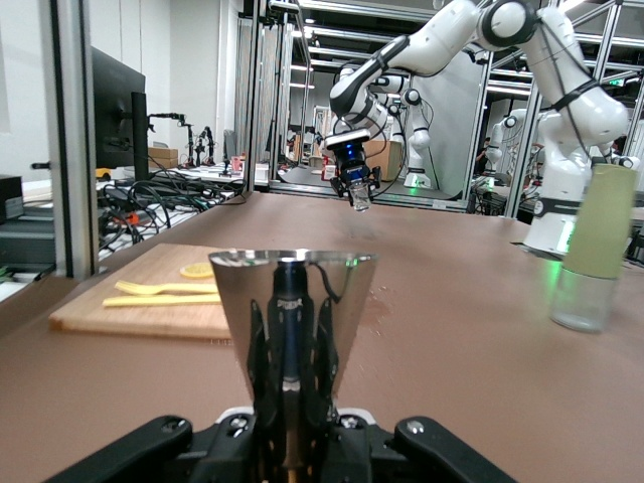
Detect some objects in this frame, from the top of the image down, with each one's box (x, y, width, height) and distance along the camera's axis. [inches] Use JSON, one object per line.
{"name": "black computer monitor", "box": [93, 47, 55, 133], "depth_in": 46.4}
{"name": "green bottle", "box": [550, 164, 87, 168], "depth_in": 21.2}
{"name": "wooden cutting board", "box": [49, 244, 181, 95], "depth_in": 24.0}
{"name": "yellow lemon slice", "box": [180, 263, 33, 16], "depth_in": 23.2}
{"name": "yellow fork", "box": [115, 281, 103, 15], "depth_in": 19.1}
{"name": "yellow knife", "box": [103, 294, 117, 13], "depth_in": 18.3}

